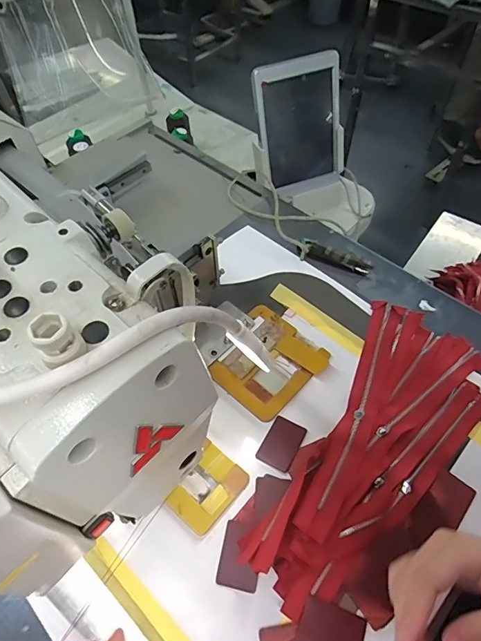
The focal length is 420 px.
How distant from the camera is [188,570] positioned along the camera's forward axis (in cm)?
36.4

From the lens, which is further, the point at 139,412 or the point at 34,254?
the point at 34,254

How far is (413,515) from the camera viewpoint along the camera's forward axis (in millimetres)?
383

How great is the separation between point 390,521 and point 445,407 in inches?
5.31

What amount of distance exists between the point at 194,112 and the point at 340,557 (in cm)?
100.2

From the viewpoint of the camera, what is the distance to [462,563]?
278 millimetres

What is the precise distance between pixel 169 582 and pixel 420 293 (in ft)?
1.404

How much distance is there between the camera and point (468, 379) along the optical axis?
464 millimetres

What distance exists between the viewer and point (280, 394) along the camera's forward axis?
45.8 cm

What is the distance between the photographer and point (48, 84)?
2.834 ft

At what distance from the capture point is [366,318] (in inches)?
20.34

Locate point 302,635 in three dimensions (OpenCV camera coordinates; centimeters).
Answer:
(5.0, 25.6, 33.5)

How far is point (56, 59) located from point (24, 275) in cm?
82.5

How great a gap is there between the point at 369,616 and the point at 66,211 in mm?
501

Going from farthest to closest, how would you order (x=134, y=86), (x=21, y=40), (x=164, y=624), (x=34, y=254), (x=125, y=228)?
(x=134, y=86) > (x=21, y=40) > (x=164, y=624) > (x=125, y=228) > (x=34, y=254)

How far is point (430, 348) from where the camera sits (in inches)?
18.96

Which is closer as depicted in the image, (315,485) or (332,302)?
(315,485)

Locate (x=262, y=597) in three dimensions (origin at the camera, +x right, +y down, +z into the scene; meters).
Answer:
(0.019, 0.236, 0.352)

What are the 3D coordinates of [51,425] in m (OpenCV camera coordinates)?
(-0.082, 0.045, 0.178)

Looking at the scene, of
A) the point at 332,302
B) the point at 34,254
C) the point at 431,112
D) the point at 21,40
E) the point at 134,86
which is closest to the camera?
the point at 34,254

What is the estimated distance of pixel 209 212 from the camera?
2.169 ft

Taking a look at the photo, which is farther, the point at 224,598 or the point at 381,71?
the point at 381,71

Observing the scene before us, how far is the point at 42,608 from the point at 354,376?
36.7 cm
